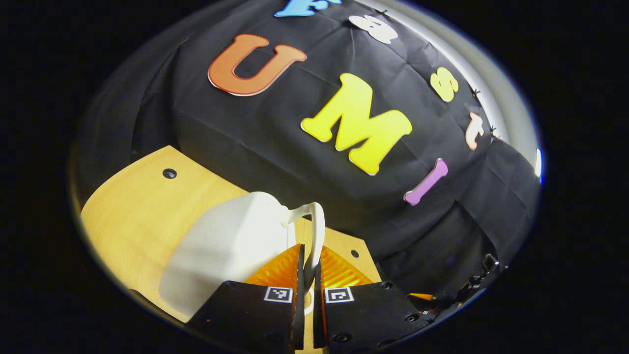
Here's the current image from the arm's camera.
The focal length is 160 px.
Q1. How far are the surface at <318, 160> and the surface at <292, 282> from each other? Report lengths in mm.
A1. ~453 millimeters

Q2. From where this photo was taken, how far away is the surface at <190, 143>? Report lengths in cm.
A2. ~42.4 centimeters

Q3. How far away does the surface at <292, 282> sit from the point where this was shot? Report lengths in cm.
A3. ~7.4 centimeters

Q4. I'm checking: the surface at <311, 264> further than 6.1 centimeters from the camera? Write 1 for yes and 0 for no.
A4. 1

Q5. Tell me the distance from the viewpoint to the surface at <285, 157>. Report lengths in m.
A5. ~0.490 meters

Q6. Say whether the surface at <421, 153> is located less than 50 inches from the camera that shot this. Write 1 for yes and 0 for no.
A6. 1

